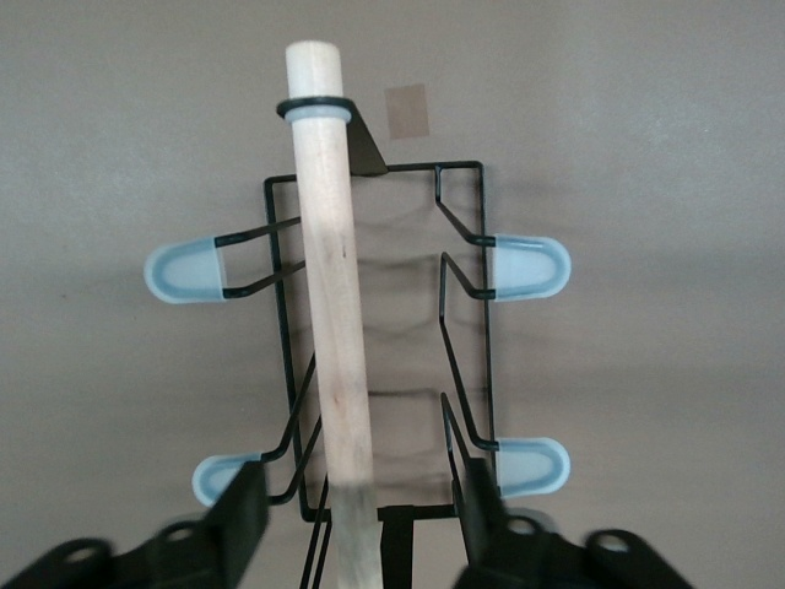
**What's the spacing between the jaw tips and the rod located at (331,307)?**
7.3 centimeters from the fingertips.

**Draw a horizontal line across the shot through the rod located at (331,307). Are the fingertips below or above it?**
In the shot, the fingertips are below the rod located at (331,307).

